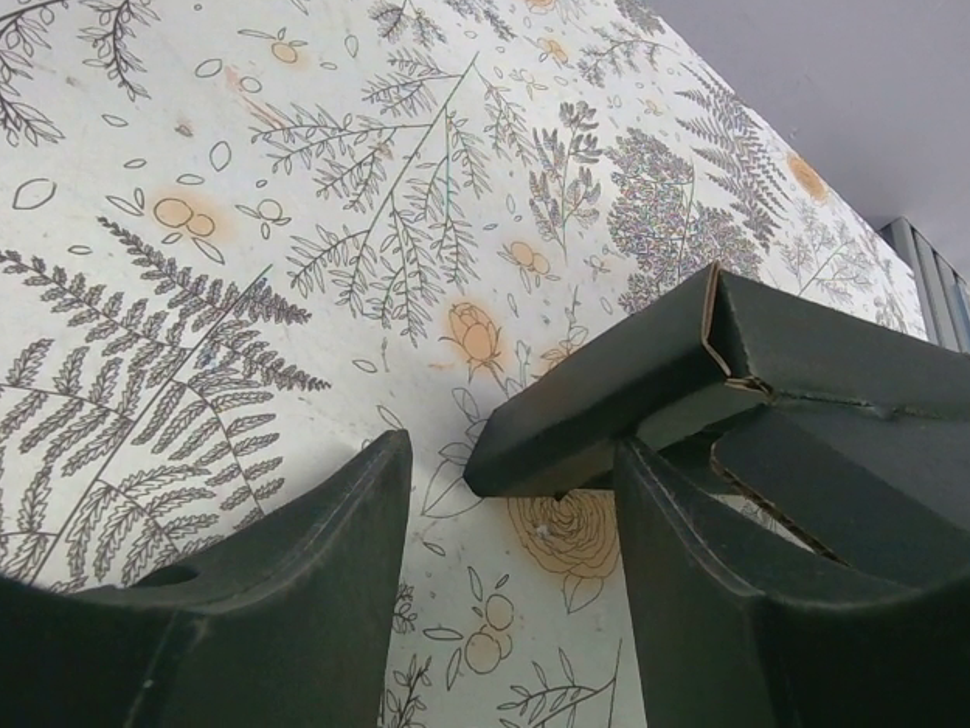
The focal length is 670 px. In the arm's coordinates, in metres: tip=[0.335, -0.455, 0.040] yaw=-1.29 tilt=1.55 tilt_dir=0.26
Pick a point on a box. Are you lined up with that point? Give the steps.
Box: pixel (728, 348)
Spot straight below the gripper: (455, 492)
Offset right in the image ≈ 0.016 m
Offset up in the image ≈ 0.002 m
Image right, in the arm's axes = (cos(yaw), sin(yaw)) = (cos(-1.29), sin(-1.29)) = (0.277, -0.961)
Image up, in the arm's axes = (-sin(yaw), cos(yaw)) = (0.961, 0.277)
Move = offset right × image right + offset up × image up = 0.016 × (0.277, -0.961) + 0.002 × (0.961, 0.277) = (0.006, -0.015) m
Target = tip + move = (0.335, -0.455) + (0.006, -0.015) = (0.341, -0.470) m
Length of the move = √(0.006² + (-0.015)²) = 0.016 m
Lined up (within 0.02 m)? 0.016 < 0.02, so yes
